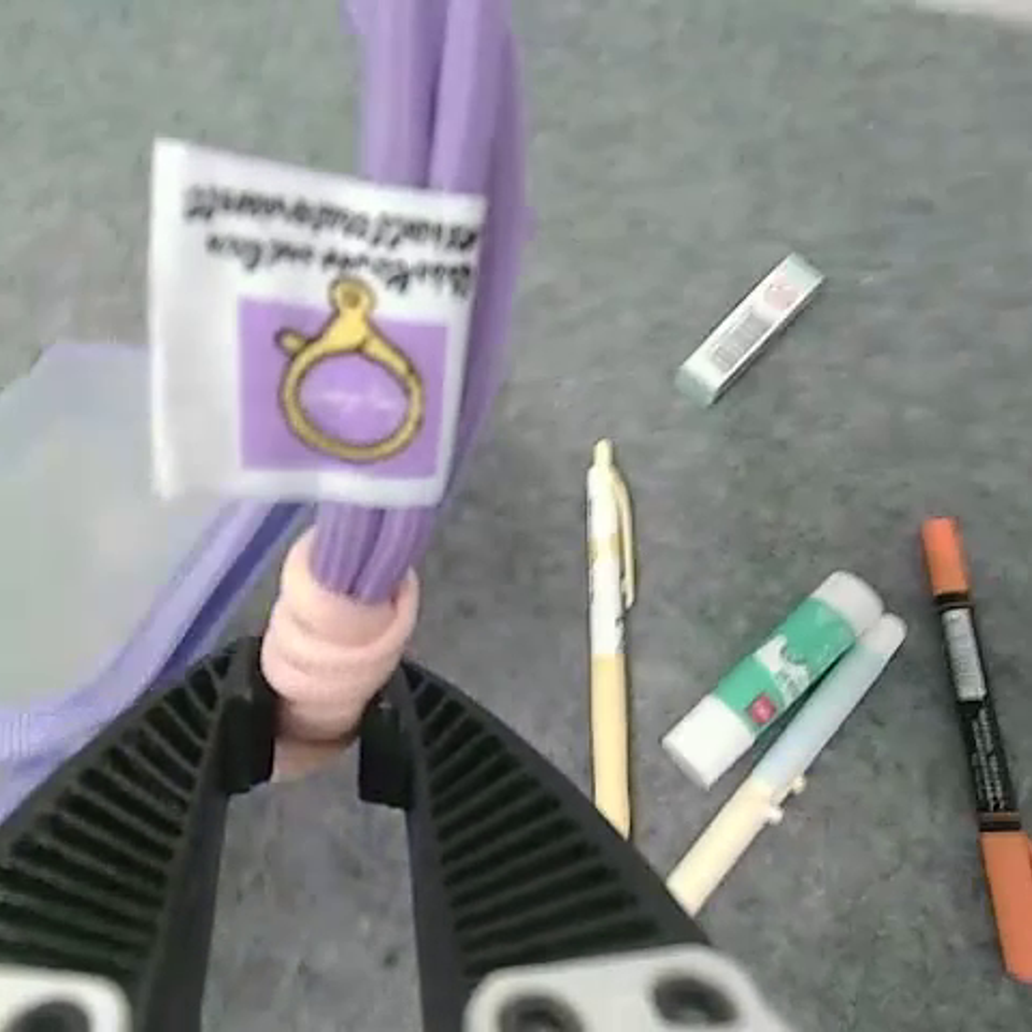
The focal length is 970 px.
To fit around the green-and-white glue stick at (764,686), the fingers should spread 0.019 metres.
The real-world length of the green-and-white glue stick at (764,686) comes to approximately 0.085 metres.
Given the green-and-white glue stick at (764,686) and the white tag at (310,291), the farther one from the lens is the green-and-white glue stick.
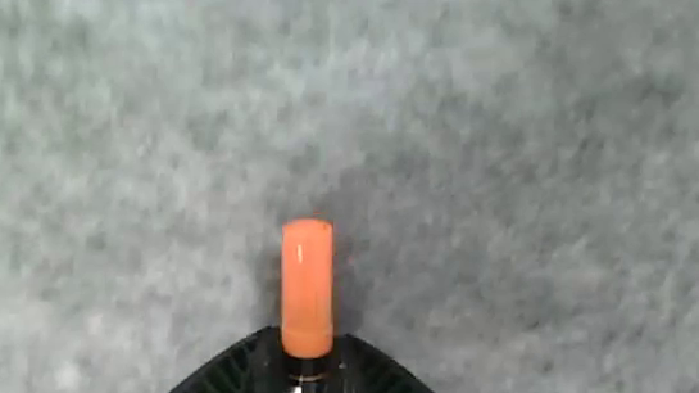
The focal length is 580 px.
The real-world length of the orange cap at (305,236) comes to approximately 0.027 metres.
